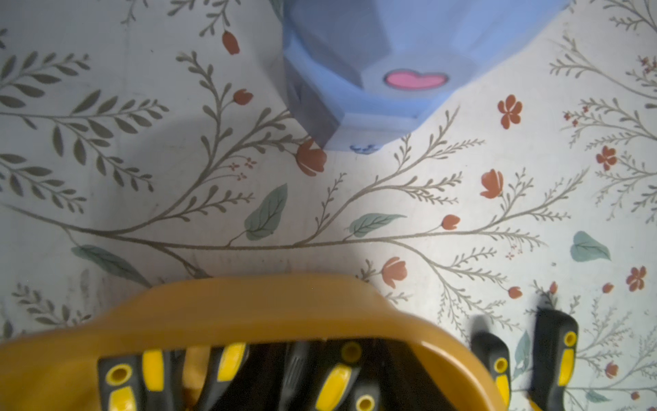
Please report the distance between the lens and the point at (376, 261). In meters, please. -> 0.126
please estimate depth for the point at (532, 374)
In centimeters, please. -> 14.6
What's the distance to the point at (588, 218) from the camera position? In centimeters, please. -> 14.3
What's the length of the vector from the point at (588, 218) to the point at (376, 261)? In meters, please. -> 0.139
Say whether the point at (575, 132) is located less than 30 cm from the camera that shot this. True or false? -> True.
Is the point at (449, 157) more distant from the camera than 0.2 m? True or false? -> False.
